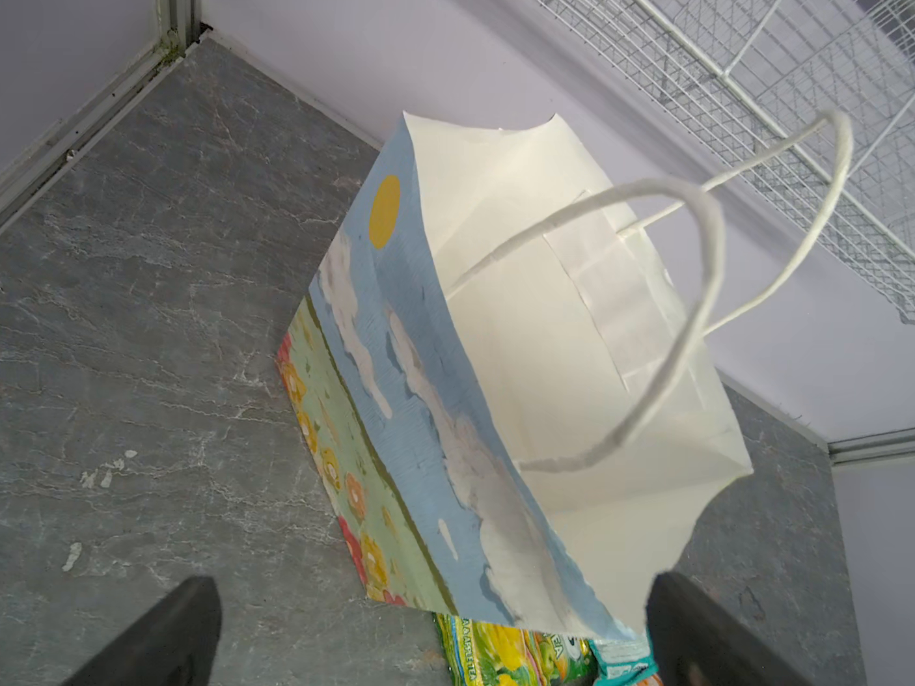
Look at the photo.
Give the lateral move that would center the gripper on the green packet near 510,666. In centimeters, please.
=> right 7.2 centimeters
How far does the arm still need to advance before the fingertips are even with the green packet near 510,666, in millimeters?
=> 152 millimeters
